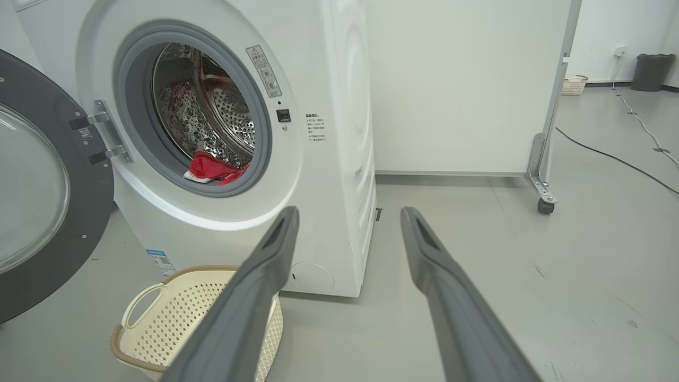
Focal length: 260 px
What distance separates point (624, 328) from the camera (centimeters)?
46.4 cm
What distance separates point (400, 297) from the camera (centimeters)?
61.9 cm
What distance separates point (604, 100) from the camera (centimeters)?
179.4 cm
